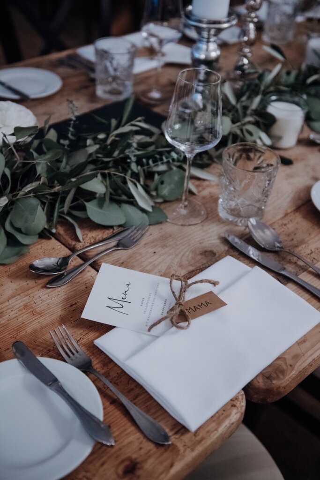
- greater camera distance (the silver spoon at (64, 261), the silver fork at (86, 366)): silver spoon
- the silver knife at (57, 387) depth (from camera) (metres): 0.672
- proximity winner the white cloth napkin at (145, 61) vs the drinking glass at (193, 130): drinking glass
